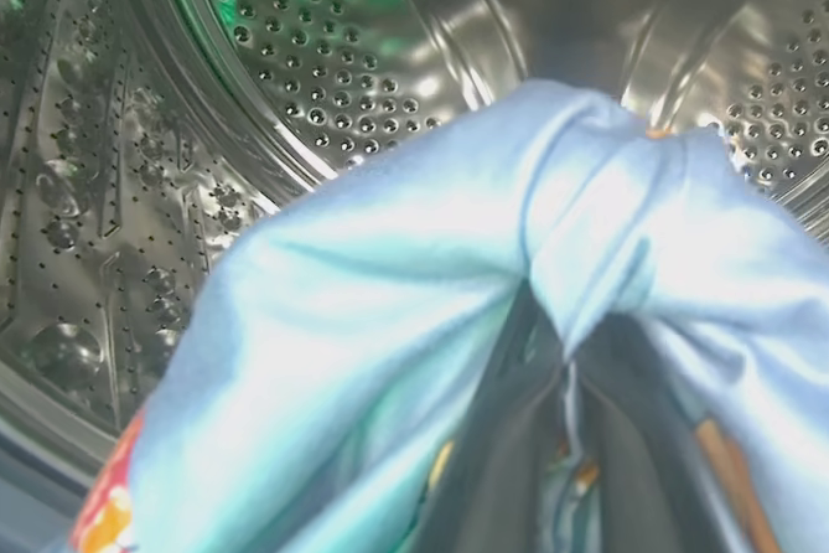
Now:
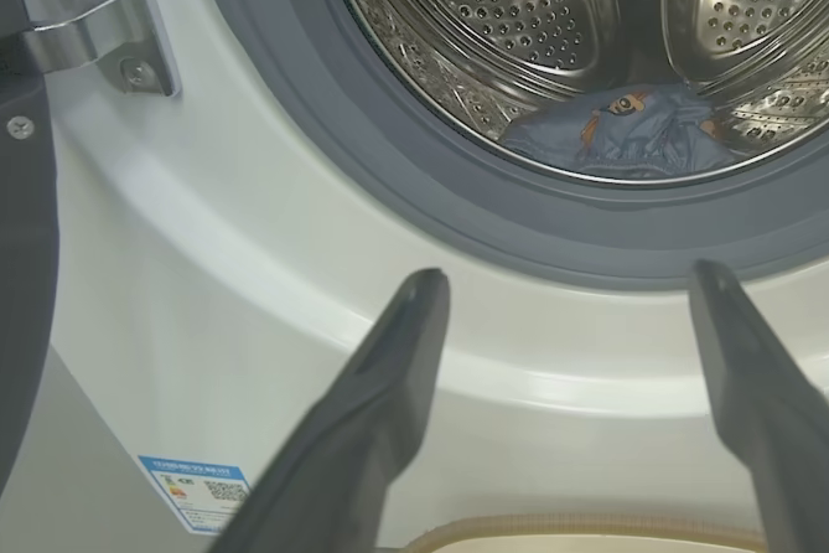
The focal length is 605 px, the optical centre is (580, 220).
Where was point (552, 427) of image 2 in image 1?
out of view
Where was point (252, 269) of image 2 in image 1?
out of view
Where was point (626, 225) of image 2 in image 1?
out of view
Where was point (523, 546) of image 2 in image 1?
out of view
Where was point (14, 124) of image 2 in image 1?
out of view
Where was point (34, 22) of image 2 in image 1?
out of view
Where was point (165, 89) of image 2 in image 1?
out of view
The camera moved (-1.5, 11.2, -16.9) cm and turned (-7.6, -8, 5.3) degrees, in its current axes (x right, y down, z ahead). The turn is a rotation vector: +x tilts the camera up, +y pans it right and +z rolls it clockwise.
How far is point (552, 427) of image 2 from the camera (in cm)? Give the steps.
Same point in image 1: out of view, so can't triangulate
Estimated depth ≈ 33.8 cm
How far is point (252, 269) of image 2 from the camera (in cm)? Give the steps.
Same point in image 1: out of view, so can't triangulate
Estimated depth ≈ 27.9 cm
